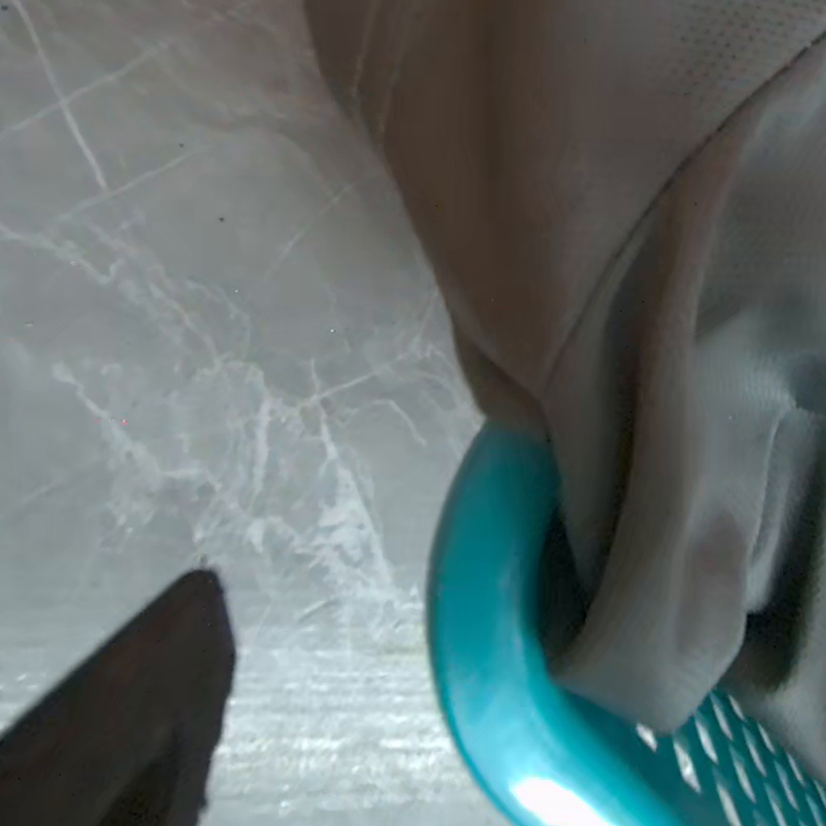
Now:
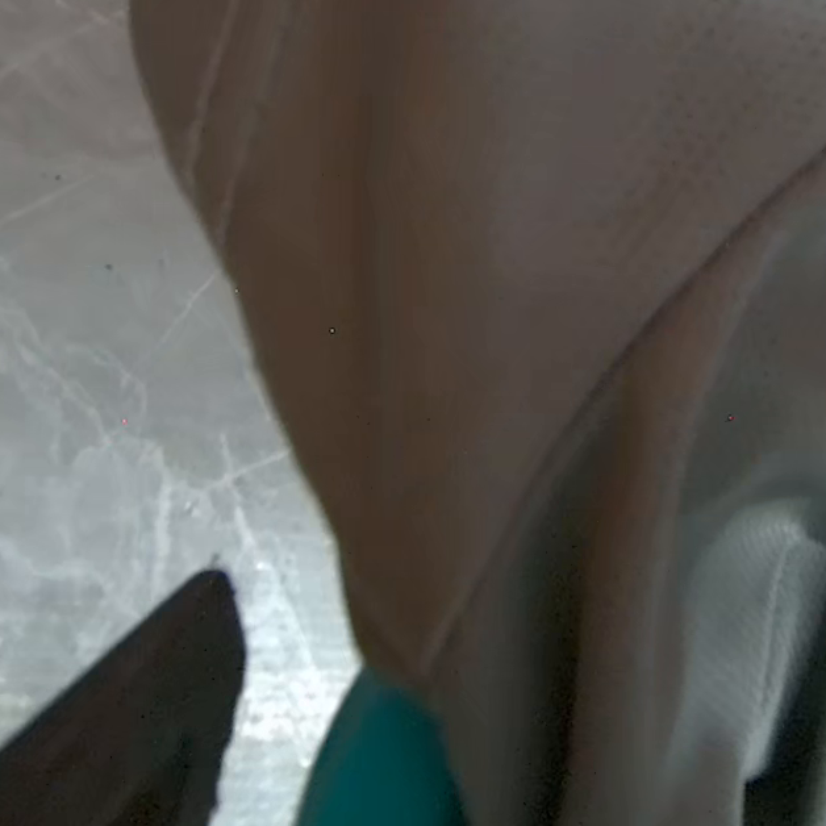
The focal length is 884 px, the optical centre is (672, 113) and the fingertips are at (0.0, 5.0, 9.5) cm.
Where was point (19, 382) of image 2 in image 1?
[149, 312]
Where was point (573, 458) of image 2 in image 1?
[631, 259]
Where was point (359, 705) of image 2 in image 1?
[485, 449]
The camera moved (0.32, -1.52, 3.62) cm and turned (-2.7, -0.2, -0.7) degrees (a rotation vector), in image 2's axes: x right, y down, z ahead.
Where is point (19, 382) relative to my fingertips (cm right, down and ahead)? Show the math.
Same point in image 1: (149, 312)
Lens distortion: small
Corrected for the turn = (149, 312) rotated by (2.7, 0.2, 0.7) degrees = (156, 262)
Disparity in x = 156 - 19 = 137 px
Pixels from centre = 156 - 672 = -516 px
Depth = (focal length * move right - pixels from centre * move ahead) / disparity = (884 * 0.32 - (-516) * 3.62) / 137 = (282.88 - (-1867.92)) / 137 = 2150.8 / 137 = 15.7 cm
Right of the camera: about -11.6 cm
Down from the camera: about 4.5 cm
From the fingertips = (right, down, depth) - fingertips = (-11.6, 4.5, 15.7) - (0.0, 5.0, 9.5) = (-11.6, -0.5, 6.2) cm
Between the fingers? no
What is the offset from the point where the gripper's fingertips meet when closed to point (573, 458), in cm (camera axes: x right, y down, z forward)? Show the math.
Same point in image 1: (631, 259)
Lens distortion: small
Corrected for the turn = (631, 259) rotated by (2.7, 0.2, 0.7) degrees = (633, 216)
Disparity in y = 216 - 458 = -242 px
Pixels from centre = 216 - 113 = 103 px
Depth = (focal length * move down - pixels from centre * move ahead) / disparity = (884 * (-1.52) - 103 * 3.62) / (-242) = (-1343.68 - 372.86) / (-242) = -1716.54 / (-242) = 7.1 cm
Right of the camera: about -0.8 cm
Down from the camera: about 2.6 cm
From the fingertips = (right, down, depth) - fingertips = (-0.8, 2.6, 7.1) - (0.0, 5.0, 9.5) = (-0.8, -2.4, -2.4) cm
Between the fingers? no
